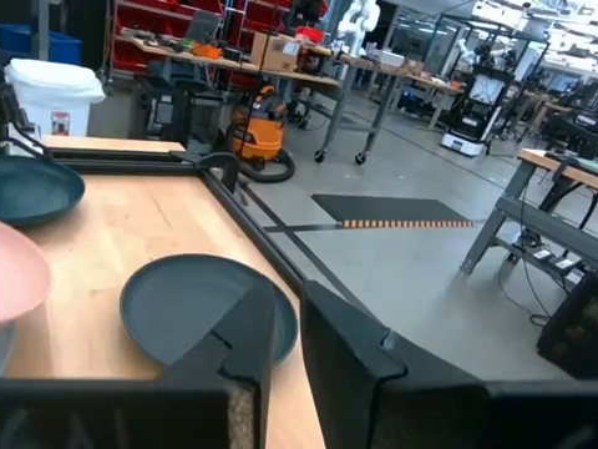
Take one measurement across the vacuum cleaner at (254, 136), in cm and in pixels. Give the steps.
Real size ≈ 46.4 cm
Edge pixels: (226, 140), (283, 132)
Size in the image = √((283 - 226)² + (140 - 132)²) = 58 px
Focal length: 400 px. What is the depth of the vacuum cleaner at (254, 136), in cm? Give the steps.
Depth = focal length × real size / size in the image = 400 × 46.4 / 58 = 320.0 cm
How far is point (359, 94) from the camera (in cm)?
605.2
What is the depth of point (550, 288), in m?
2.616
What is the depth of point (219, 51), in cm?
298.2
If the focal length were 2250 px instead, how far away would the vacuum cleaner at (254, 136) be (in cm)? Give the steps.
Depth = focal length × real size / size in the image = 2250 × 46.4 / 58 = 1800.0 cm
